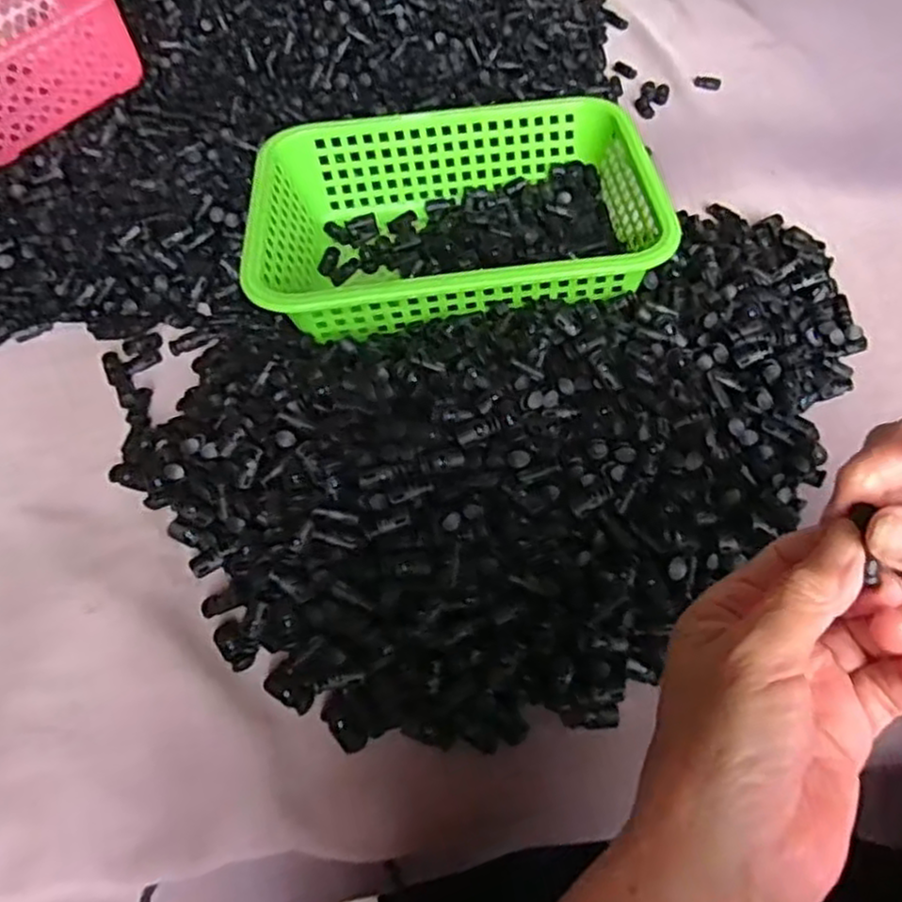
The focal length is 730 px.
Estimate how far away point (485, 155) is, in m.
0.53
